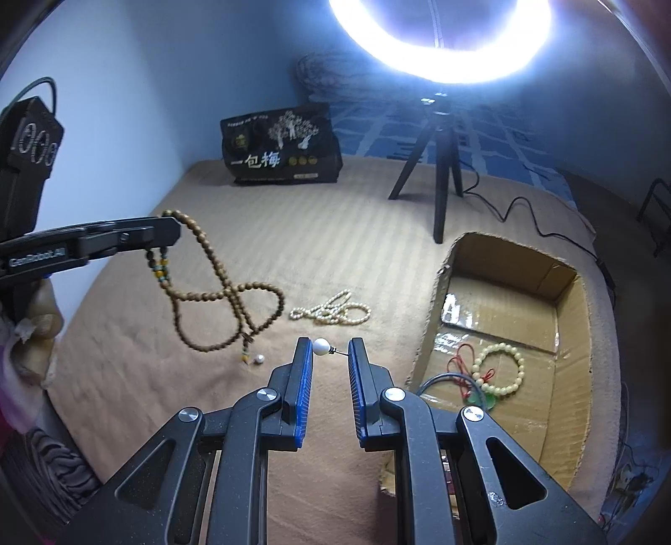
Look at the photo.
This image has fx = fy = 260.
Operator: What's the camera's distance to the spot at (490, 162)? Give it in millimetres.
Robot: About 485mm from the camera.
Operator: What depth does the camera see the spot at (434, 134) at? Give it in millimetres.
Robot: Close to 282mm.
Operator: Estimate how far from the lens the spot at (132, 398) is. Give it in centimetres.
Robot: It's roughly 25cm from the lens.
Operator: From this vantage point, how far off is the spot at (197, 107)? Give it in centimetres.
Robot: Close to 57cm.
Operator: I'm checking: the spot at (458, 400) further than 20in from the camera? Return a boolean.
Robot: False
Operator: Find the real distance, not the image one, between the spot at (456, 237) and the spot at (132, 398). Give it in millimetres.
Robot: Somewhere around 516mm.
